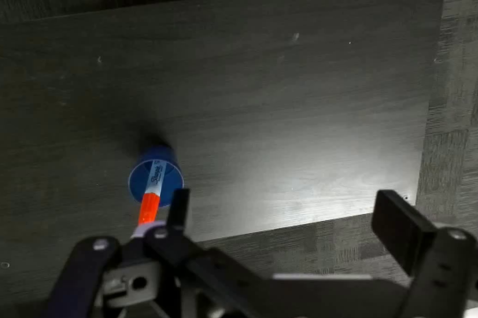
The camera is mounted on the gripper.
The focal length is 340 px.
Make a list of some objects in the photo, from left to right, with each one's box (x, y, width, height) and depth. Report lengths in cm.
1. blue plastic cup: [128, 146, 56, 61], 50.0 cm
2. orange sharpie marker: [138, 160, 29, 65], 45.8 cm

